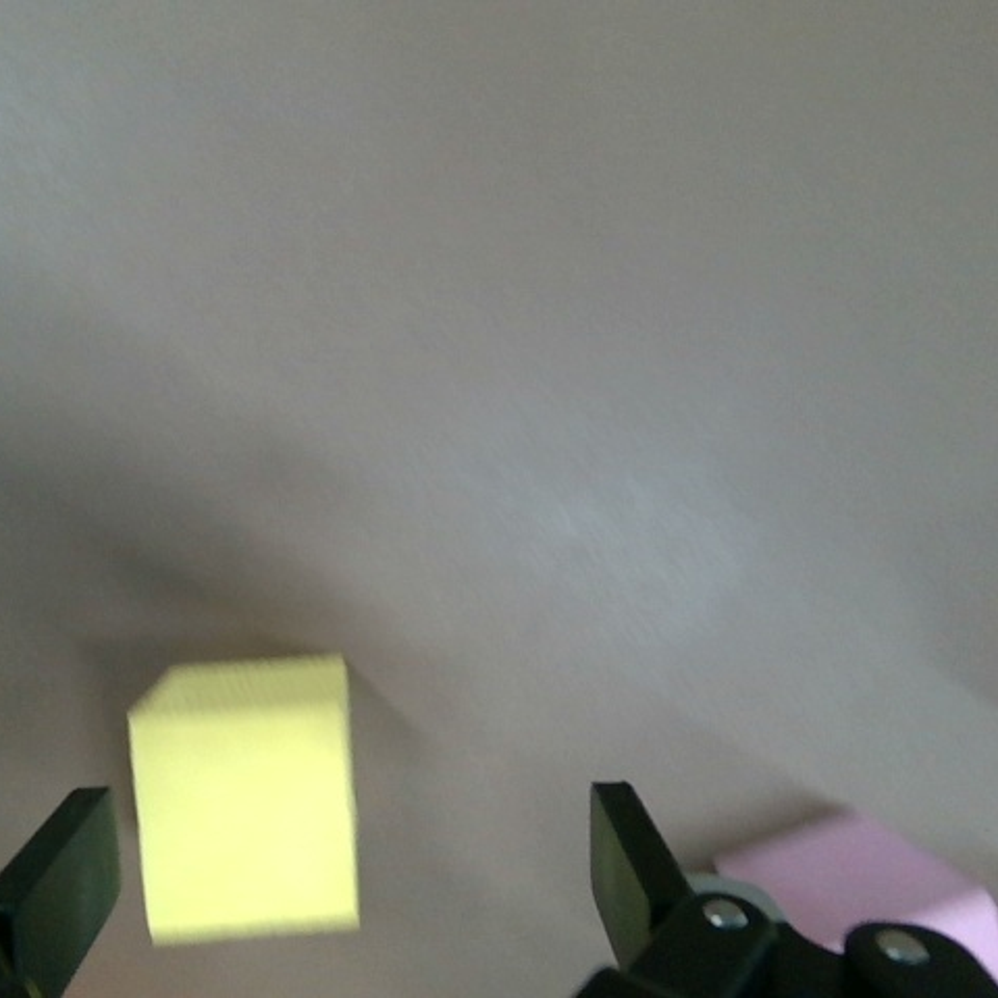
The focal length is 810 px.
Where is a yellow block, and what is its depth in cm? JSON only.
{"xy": [240, 743], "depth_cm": 22.5}
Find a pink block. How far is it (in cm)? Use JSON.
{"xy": [841, 872], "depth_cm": 26.4}
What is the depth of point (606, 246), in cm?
28.5
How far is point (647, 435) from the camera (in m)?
0.29
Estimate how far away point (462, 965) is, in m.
0.29
